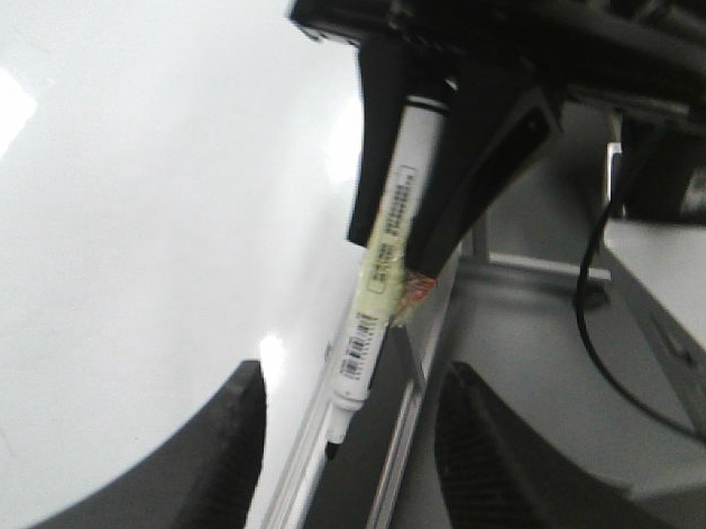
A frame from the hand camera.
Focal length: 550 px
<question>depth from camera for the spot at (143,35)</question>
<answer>Around 343 mm.</answer>
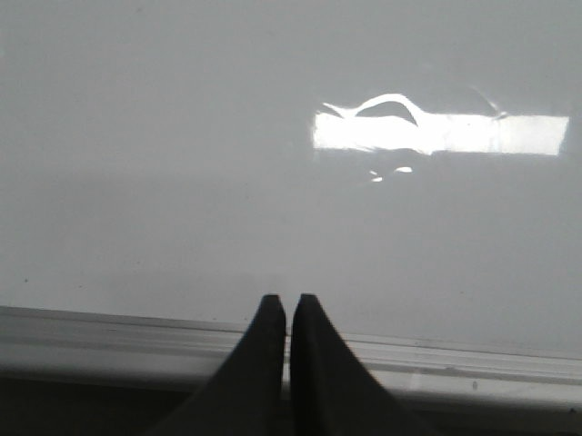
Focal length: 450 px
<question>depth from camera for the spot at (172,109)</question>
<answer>Around 167 mm.</answer>
